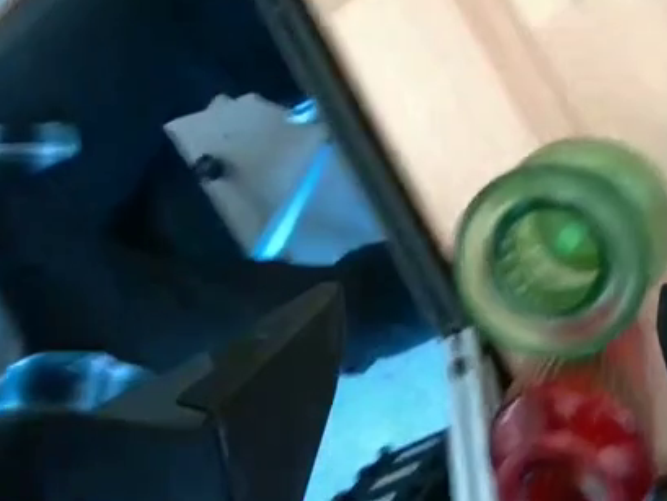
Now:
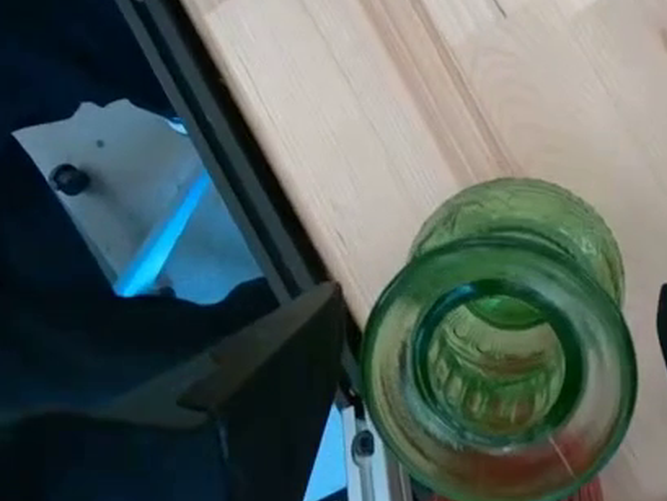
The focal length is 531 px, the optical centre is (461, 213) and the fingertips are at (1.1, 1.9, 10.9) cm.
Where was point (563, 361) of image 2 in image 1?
[595, 272]
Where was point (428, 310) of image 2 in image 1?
[505, 212]
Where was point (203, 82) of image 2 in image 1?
[328, 73]
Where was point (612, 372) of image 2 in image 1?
[629, 281]
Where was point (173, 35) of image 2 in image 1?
[304, 35]
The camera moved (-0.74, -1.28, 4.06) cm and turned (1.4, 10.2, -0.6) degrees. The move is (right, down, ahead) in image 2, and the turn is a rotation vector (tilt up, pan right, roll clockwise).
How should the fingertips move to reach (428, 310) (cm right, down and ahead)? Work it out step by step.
Match in image 1: (505, 212)
Lens distortion: small
Without the rotation = (505, 212) rotated by (-1.4, -10.2, 0.6) degrees = (410, 225)
Parallax in y = 225 - 310 = -85 px
Pixels from centre = 225 - 213 = 12 px
Depth = (focal length * move down - pixels from centre * move ahead) / parallax = (531 * (-1.28) - 12 * 4.06) / (-85) = (-679.68 - 48.72) / (-85) = -728.4 / (-85) = 8.6 cm
Right of the camera = (x - centre x) * depth / focal length = (428 - 461) * 8.6 / 531 = -0.5 cm
Down from the camera = (y - centre y) * depth / focal length = (310 - 213) * 8.6 / 531 = 1.6 cm
Offset = (right, down, depth) - fingertips = (-0.5, 1.6, 8.6) - (1.1, 1.9, 10.9) = (-1.6, -0.3, -2.3) cm
Between the fingers? maybe
